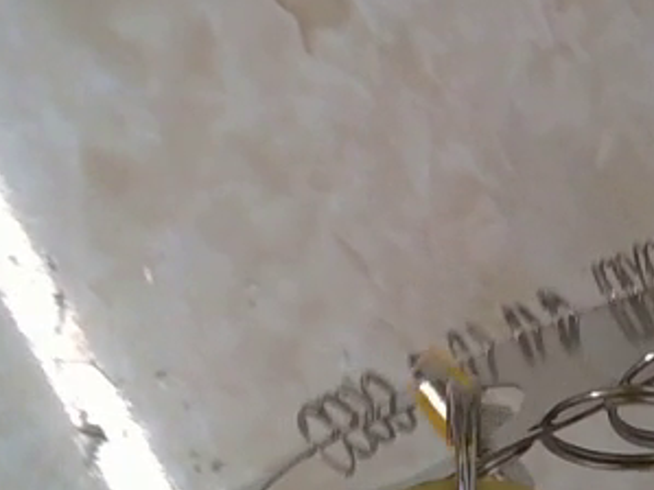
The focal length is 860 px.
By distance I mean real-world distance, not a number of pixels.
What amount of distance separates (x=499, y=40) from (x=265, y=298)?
5.99 inches

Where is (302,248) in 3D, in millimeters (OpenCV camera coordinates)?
(-9, 1, 382)

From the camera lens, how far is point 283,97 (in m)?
0.38

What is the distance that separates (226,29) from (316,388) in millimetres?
160

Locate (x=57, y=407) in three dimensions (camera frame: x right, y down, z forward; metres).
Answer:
(-0.114, 0.070, 0.398)

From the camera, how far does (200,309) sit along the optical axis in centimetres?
38.9

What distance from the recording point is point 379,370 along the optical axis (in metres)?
0.39

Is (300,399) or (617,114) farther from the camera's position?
(300,399)

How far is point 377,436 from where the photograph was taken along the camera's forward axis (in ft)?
1.27

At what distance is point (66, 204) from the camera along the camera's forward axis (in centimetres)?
38.9

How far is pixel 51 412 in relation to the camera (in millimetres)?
398

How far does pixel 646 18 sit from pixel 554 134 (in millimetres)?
66

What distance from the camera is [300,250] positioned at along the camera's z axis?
38.3cm

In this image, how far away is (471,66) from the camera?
0.37 m

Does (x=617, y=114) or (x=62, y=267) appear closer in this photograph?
(x=617, y=114)

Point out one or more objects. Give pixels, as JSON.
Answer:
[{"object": "small yellow-headed key", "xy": [445, 372]}]
